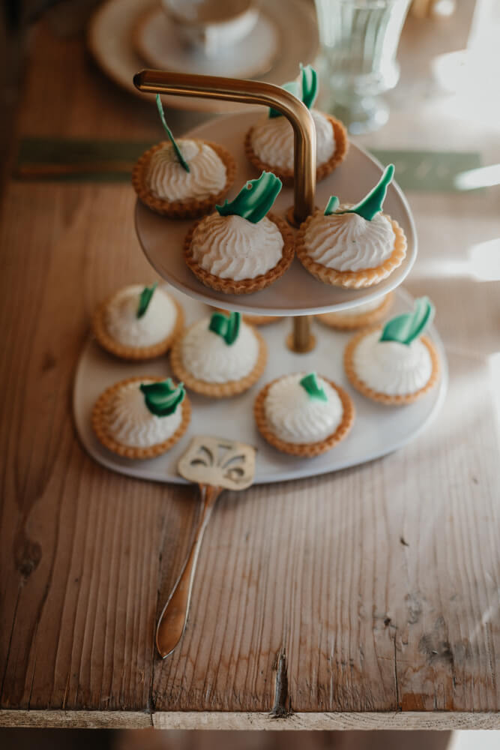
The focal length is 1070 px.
### Is the separation between the curved brass rod and the camera under 1.5 m? True or false?
True.

### Is the separation between the white plate located at (x=238, y=409) and the camera under 0.5 m? True or false?
False.

### Is the separation between the spot at (x=300, y=568) and the camera under 1 m? True or false?
True.

### Is the separation between the saucer located at (x=195, y=59) and the camera under 1.7 m? True or false?
True.

### Is the separation between the mini tartlet located at (x=183, y=175) and the camera under 0.94 m? True or false?
True.

### Is the separation between the spot at (x=451, y=375) and the camera under 0.4 m? True or false?
False.

### Give the 3D distance separating the curved brass rod located at (x=250, y=97) and the white plate located at (x=238, y=409).
0.261 m.

